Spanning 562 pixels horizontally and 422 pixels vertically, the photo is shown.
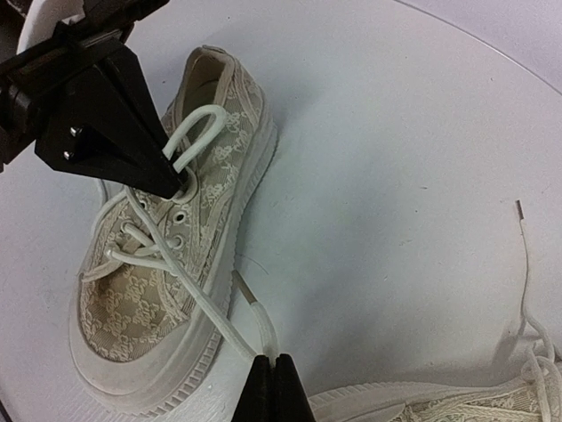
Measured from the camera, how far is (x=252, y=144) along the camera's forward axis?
193 millimetres

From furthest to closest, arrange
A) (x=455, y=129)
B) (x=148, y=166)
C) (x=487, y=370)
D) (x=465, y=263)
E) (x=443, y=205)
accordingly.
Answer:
1. (x=455, y=129)
2. (x=443, y=205)
3. (x=465, y=263)
4. (x=487, y=370)
5. (x=148, y=166)

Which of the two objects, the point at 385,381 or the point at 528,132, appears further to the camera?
the point at 528,132

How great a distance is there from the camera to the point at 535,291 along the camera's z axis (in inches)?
7.34

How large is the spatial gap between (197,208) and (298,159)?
0.350 ft

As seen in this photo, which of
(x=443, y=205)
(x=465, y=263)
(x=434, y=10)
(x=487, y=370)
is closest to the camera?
(x=487, y=370)

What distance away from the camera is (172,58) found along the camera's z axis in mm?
318

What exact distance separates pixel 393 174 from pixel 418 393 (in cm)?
16.5

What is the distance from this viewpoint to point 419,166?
24.1 centimetres

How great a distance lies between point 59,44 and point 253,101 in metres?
0.124

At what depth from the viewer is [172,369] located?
0.134 m

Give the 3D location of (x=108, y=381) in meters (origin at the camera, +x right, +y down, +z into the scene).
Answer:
(-0.086, 0.086, 0.121)

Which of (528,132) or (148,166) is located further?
(528,132)

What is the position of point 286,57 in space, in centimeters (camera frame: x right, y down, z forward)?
(0.7, -16.9, 30.9)

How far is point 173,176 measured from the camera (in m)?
0.152

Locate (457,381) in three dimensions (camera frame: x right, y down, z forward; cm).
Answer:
(12.0, 11.5, 16.3)

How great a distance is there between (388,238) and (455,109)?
177mm

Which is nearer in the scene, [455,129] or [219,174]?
[219,174]

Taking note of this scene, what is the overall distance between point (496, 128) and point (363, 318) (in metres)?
0.249

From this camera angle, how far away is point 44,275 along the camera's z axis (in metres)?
0.199

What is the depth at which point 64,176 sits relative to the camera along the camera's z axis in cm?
24.3

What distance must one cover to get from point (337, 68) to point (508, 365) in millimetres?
316

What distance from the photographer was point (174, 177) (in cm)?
15.3
